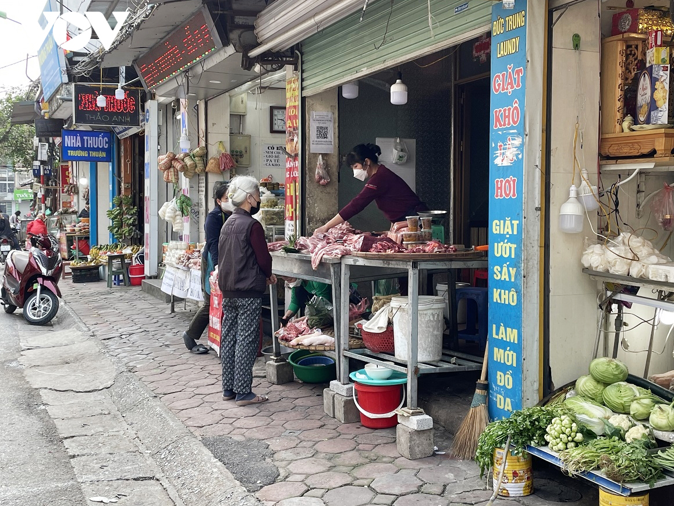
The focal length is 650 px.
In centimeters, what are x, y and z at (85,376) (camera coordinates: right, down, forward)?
(-294, 144, 759)

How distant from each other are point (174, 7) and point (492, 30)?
18.3 ft

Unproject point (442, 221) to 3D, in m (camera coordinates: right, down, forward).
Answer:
(1.43, -0.43, 8.78)

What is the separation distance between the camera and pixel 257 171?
1260 centimetres

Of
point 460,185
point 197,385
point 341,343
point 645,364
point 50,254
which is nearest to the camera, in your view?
point 645,364

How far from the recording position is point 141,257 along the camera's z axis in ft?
50.8

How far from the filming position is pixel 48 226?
3042 centimetres

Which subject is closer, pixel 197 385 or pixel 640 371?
pixel 640 371

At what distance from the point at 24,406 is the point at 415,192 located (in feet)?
17.7

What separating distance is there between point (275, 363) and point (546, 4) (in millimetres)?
4204

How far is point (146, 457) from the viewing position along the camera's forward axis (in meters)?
5.11

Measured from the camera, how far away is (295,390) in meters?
6.40

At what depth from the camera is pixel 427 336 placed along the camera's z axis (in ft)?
16.4

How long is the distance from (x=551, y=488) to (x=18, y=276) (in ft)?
31.2

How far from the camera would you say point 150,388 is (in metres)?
6.59

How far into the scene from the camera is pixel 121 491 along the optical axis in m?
4.44

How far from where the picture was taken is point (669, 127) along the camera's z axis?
13.4ft

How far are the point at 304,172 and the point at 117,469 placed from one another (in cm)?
429

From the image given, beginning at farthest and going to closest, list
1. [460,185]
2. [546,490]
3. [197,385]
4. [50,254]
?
[50,254] → [460,185] → [197,385] → [546,490]

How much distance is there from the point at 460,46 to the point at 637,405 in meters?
6.01

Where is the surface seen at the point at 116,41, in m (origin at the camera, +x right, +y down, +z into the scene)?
(-3.61, -3.45, 10.56)

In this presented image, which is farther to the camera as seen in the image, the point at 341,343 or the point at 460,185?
the point at 460,185

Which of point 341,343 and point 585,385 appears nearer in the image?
point 585,385
